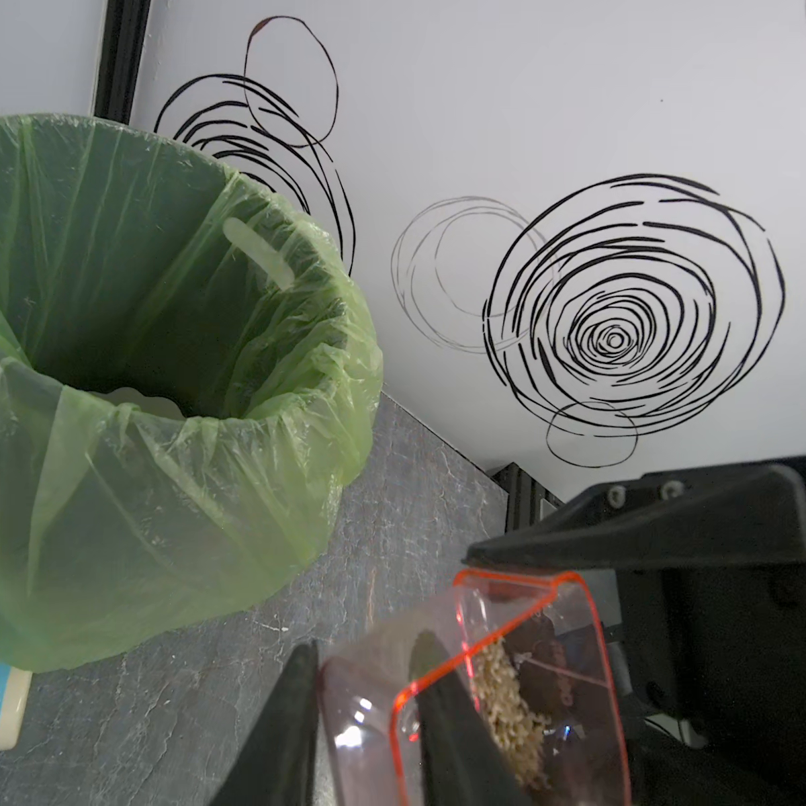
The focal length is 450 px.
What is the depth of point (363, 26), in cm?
46.4
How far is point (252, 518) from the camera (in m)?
0.20
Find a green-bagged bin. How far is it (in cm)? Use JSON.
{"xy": [81, 261], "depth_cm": 28.8}
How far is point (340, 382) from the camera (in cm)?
22.9
